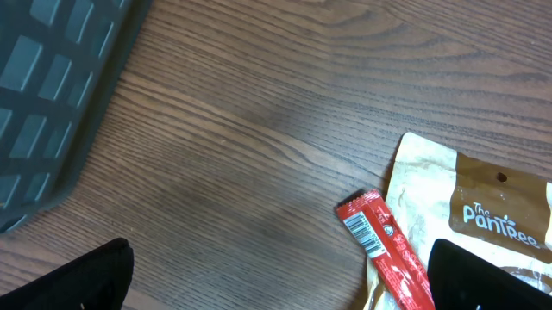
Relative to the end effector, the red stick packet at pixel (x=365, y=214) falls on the right.
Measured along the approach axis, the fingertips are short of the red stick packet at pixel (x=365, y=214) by 9.5 cm.
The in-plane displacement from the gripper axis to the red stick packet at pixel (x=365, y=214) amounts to 6.5 cm to the right and 5.7 cm down.
